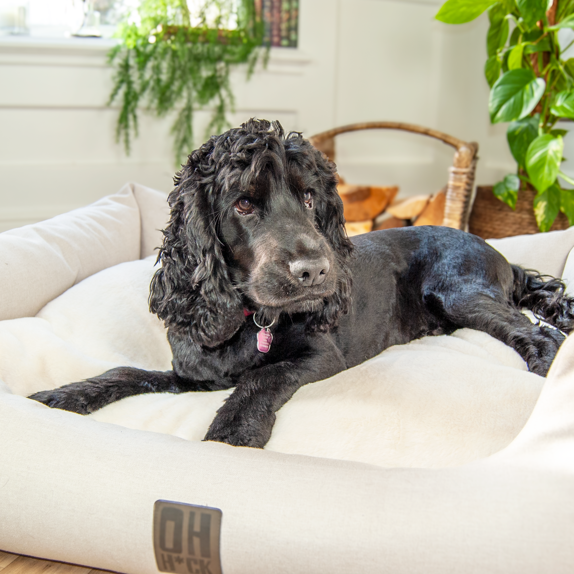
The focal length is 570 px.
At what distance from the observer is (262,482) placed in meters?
1.18

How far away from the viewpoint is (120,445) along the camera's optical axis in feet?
4.24

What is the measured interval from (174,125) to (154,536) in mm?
3924

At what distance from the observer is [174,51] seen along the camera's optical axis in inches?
173

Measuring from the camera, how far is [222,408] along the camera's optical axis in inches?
59.7

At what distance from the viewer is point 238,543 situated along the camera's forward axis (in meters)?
1.13

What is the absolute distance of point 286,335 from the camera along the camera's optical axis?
5.81 ft

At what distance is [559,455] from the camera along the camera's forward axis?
3.80ft

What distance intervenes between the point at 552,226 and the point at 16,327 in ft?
11.8

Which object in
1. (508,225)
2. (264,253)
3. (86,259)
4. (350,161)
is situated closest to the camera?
(264,253)

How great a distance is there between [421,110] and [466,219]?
6.53 ft

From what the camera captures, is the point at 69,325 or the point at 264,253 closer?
the point at 264,253

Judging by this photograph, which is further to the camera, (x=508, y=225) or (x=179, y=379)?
(x=508, y=225)

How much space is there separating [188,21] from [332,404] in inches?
149

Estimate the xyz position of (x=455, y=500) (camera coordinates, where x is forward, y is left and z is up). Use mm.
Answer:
(1105, -325, -412)

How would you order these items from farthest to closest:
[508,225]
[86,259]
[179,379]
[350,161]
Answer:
[350,161]
[508,225]
[86,259]
[179,379]

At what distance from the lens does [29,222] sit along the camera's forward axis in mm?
4457

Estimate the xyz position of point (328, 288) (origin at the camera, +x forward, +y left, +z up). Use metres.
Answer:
(1.54, -0.11, -0.01)

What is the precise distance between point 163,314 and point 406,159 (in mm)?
4316

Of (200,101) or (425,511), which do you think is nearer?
(425,511)

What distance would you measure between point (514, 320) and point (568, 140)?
2761mm

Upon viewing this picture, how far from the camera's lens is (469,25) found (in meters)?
5.13

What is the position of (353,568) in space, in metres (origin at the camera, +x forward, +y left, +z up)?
(1.08, -0.13, -0.53)
